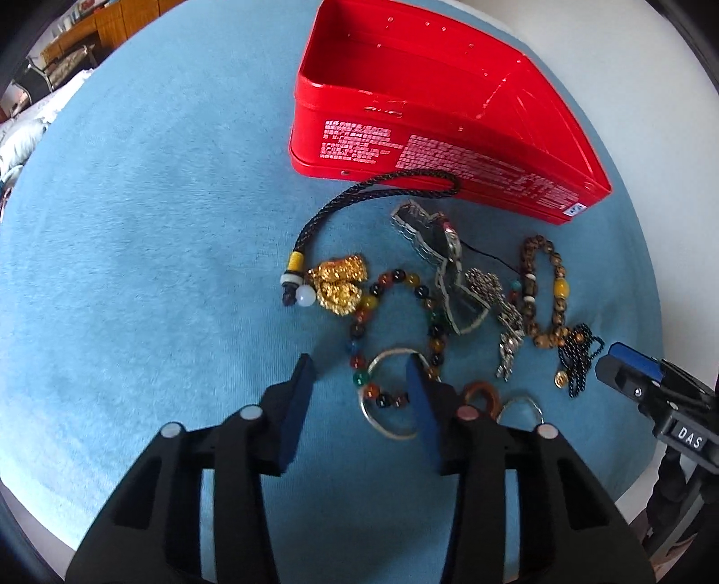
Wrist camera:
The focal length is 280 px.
Query: Give the depth of point (206,175) relative to the camera.
Result: 139 mm from the camera.
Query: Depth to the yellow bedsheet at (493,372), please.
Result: I don't see any yellow bedsheet in this image.
Query: Estimate the distance between the camera and the red tin at (432,112).
Result: About 106 mm from the camera.
Query: Point (411,167) — depth?
Result: Depth: 148 mm.
Query: Is the blue cloth at (135,224) out past 200 mm from the camera? Answer yes or no.
Result: No
